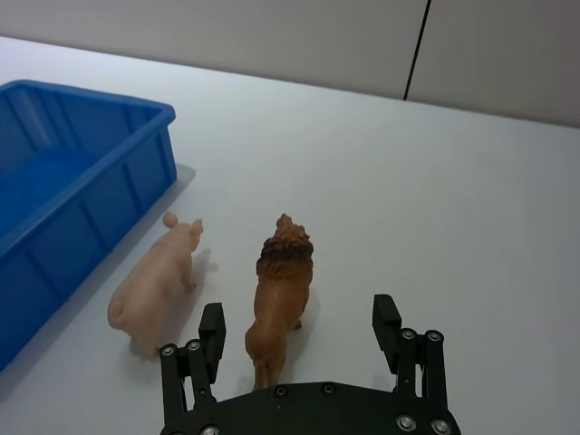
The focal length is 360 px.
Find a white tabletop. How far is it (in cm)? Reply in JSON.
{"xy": [471, 181], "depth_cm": 35.0}
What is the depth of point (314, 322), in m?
0.243
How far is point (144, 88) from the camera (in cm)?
50.6
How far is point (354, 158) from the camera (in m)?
0.382
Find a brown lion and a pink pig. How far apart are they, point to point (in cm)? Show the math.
Brown lion: pixel (282, 282), depth: about 19.7 cm
Pink pig: pixel (154, 285), depth: about 20.9 cm
Difference in the image plane: about 7.5 cm
Depth difference = 20.9 - 19.7 = 1.2 cm
Total distance = sqrt(difference in the image plane^2 + depth difference^2) = sqrt(7.5^2 + 1.2^2) = 7.6 cm
